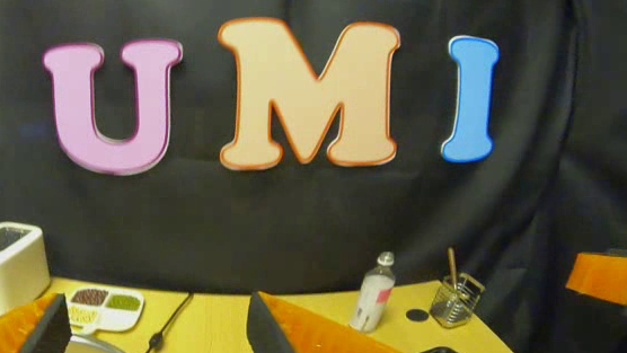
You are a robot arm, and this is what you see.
Between the stick @ (452, 265) and the small bottle @ (373, 291), the distance is 23.3 centimeters.
Between the surface at (46, 88) and the stick @ (452, 265), the nearer to the camera turns out to be the surface at (46, 88).
In this image, the surface at (411, 181) is behind the surface at (338, 32) by roughly 12.5 centimeters.
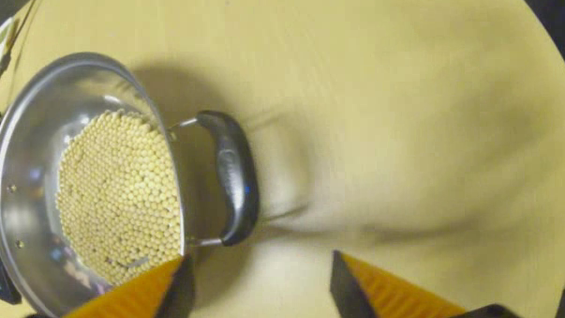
Between the surface at (431, 114) and the worktop @ (385, 78), the distance is 4.5 centimeters.
Between the pot @ (81, 181) and the surface at (349, 253), the nearer to the camera turns out to be the surface at (349, 253).
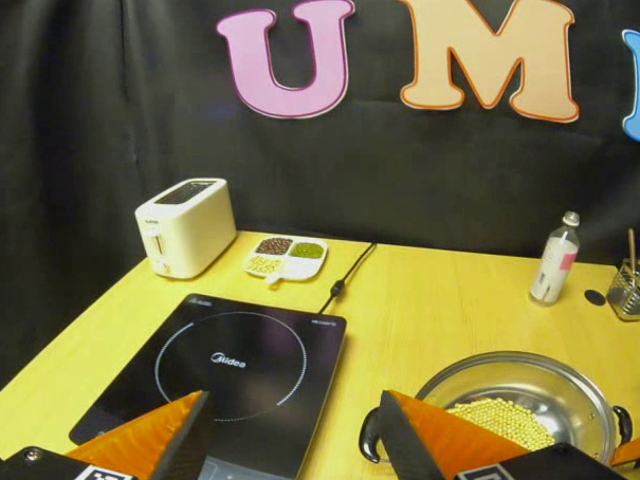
Between the surface at (236, 55) and the cooktop @ (230, 385), the distance is 68.0 centimeters.
Between the surface at (94, 307) and the surface at (477, 420), the nearer to the camera turns out to be the surface at (477, 420).
